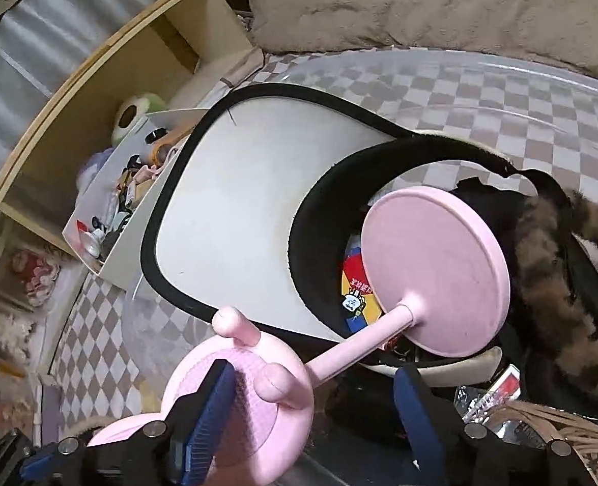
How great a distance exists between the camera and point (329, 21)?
560mm

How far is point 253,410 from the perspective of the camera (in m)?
0.107

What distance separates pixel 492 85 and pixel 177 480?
0.591m

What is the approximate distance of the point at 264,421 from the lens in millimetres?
105

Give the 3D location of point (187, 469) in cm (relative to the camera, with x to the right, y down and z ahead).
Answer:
(-2.9, 5.5, 5.9)

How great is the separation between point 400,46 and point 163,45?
0.719 metres

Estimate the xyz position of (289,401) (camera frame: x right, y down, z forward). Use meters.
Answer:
(-0.004, 0.057, 0.103)

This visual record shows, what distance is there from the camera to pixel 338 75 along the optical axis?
1.943 feet

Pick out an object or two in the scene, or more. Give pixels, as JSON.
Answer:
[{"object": "white visor", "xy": [239, 223]}]

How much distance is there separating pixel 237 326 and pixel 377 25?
667 mm

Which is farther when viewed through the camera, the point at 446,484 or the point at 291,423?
the point at 291,423

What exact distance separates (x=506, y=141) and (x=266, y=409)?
1.401 feet

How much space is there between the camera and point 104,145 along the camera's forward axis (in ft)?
2.779

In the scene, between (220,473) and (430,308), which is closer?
(220,473)

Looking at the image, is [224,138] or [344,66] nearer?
[224,138]

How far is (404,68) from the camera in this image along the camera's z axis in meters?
0.514

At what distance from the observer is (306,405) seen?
0.358 ft

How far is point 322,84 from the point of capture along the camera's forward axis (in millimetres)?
595
